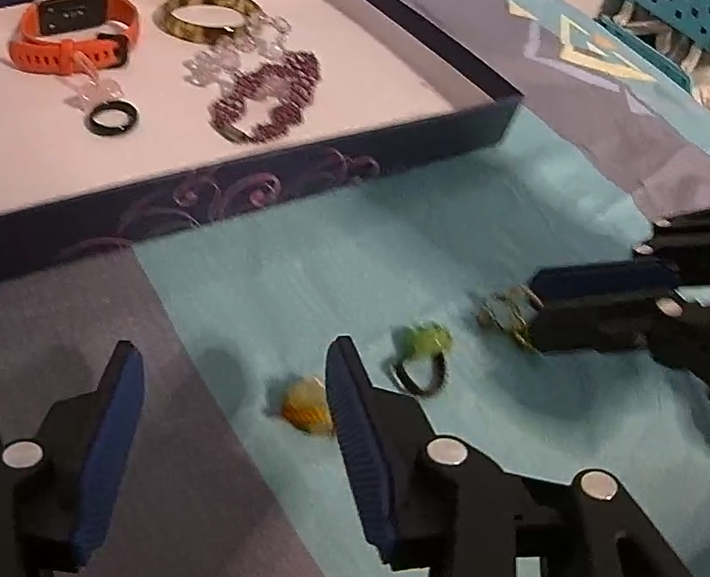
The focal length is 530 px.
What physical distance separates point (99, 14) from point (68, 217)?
0.172 metres

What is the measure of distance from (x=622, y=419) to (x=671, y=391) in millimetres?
39

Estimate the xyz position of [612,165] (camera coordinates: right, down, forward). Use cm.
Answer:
(16.5, -6.9, 29.8)

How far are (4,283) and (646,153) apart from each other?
0.381m

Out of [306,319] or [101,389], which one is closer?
[101,389]

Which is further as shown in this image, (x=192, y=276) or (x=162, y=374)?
(x=192, y=276)

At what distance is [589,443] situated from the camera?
175 millimetres

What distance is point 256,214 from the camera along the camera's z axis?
19.6 centimetres

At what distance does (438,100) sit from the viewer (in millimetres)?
284

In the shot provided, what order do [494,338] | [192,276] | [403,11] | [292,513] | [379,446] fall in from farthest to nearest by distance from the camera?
1. [403,11]
2. [494,338]
3. [192,276]
4. [292,513]
5. [379,446]

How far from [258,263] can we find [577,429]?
132 mm

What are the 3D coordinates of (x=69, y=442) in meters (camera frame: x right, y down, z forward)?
(-0.046, 0.028, 0.077)

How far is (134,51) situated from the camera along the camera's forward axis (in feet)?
0.780

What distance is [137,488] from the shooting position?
126 millimetres

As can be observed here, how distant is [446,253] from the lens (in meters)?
0.211

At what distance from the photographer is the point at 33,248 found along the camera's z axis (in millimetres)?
142

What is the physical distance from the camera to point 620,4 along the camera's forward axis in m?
0.784

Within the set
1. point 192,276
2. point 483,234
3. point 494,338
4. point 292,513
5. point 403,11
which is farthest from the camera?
point 403,11

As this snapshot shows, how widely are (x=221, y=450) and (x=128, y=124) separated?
14.1 cm

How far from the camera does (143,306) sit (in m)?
0.159

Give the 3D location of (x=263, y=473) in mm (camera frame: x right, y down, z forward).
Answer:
(-23, 52, 140)

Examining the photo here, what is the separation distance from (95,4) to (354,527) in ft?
0.917
